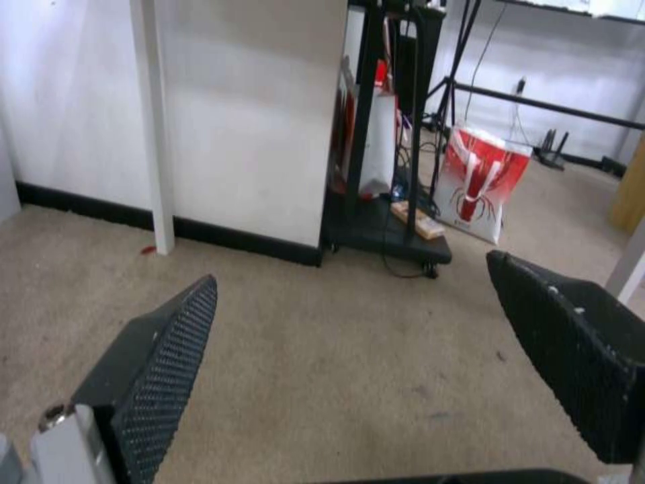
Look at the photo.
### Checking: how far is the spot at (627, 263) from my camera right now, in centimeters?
~79.7 cm

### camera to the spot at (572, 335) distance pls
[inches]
~3.0 in

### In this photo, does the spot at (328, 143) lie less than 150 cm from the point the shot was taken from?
yes

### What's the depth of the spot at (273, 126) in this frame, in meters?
~0.819 m

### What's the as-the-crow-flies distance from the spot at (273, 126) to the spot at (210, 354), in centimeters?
~43.4 cm

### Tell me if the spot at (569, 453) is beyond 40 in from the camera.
no

